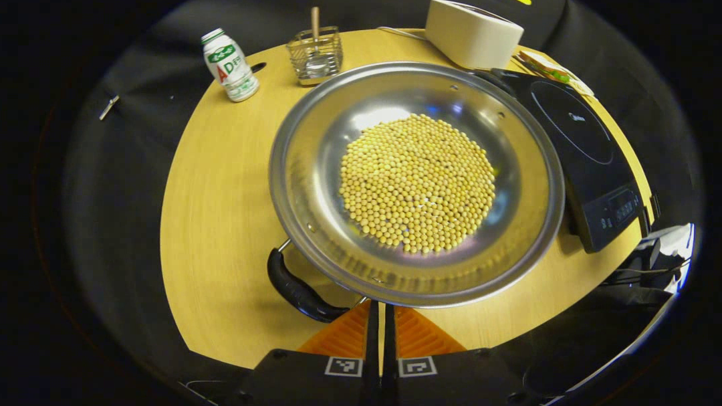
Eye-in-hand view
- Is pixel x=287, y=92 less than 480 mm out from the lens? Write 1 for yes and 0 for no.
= 1
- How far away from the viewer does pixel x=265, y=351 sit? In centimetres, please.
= 17.9
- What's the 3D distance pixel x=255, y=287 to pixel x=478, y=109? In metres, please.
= 0.337
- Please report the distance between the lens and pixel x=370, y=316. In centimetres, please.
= 11.0
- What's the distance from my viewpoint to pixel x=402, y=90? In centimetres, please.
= 19.3
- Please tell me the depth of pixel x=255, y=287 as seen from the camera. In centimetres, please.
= 20.9
